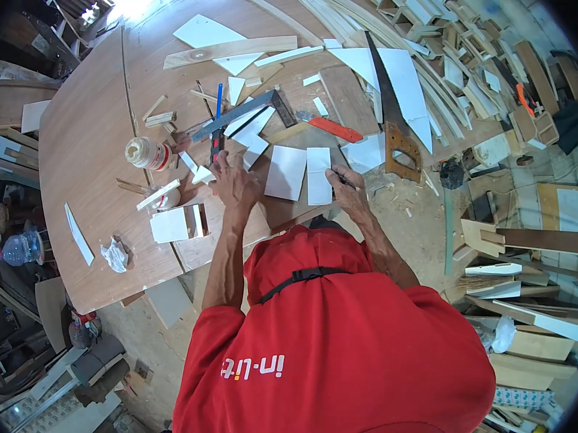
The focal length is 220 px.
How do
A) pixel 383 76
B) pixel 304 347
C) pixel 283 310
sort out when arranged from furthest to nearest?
pixel 383 76 > pixel 283 310 > pixel 304 347

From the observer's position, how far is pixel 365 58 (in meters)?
0.482

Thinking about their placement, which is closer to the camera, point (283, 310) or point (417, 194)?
point (283, 310)

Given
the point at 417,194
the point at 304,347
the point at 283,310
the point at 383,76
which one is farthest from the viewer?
the point at 417,194

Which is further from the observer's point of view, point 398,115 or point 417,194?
point 417,194

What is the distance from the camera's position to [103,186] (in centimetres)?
56.2

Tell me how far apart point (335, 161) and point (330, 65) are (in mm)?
299

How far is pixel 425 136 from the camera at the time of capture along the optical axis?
1.653ft

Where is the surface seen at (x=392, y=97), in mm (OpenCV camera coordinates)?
(280, -324, 491)

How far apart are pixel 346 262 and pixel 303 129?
332 mm

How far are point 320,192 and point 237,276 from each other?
0.800 feet

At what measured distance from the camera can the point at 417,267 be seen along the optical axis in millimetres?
1372

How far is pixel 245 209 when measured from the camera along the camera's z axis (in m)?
0.415

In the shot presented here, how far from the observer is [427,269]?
136.5 centimetres

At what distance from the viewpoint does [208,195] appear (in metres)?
0.559

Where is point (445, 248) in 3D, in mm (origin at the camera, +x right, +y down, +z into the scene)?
(1142, 221, 1309)

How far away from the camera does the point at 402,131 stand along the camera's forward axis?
503 mm

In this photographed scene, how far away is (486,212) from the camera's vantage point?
48.99 inches

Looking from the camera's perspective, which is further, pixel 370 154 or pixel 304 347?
pixel 370 154

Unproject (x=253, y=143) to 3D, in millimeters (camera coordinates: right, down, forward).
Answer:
(-86, -182, 526)

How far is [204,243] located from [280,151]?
31.3 centimetres

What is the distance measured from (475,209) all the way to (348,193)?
1.631 m

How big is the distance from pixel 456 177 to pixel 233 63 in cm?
151.4
